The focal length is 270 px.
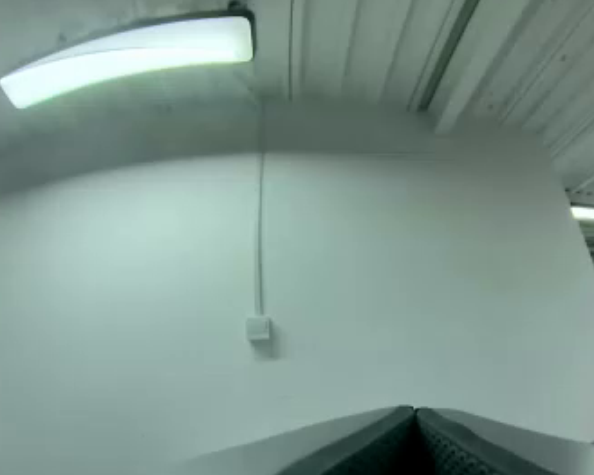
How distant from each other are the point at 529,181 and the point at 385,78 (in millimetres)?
1122

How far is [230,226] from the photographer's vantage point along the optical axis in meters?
1.26

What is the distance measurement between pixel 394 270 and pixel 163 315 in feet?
3.21

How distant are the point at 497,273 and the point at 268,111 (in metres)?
1.52

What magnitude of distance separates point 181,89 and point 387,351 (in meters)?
1.72

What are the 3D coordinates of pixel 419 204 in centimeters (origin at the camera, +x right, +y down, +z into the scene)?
(59.0, -17.5, 125.5)

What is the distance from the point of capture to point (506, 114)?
1469 mm

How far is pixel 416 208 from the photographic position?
49.13 inches

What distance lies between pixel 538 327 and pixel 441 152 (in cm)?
113.3

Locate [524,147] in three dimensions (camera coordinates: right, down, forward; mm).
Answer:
(1521, -719, 1439)

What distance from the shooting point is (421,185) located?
1.31 metres

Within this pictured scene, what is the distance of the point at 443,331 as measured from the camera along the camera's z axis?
98.0 centimetres

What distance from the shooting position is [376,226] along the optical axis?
121.7 cm

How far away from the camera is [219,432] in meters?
0.91

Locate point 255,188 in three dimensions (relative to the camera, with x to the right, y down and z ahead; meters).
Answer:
(-0.196, -0.225, 1.342)

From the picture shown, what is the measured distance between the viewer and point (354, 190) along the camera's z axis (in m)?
1.31

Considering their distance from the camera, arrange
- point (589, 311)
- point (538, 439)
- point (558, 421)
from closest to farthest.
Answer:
point (538, 439) → point (558, 421) → point (589, 311)

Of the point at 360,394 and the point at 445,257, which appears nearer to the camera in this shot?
the point at 360,394

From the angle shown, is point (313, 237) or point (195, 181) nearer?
point (313, 237)

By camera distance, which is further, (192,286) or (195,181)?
(195,181)

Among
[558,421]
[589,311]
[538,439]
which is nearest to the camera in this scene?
[538,439]

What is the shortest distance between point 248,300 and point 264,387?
1.109 feet

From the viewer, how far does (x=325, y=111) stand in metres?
1.56
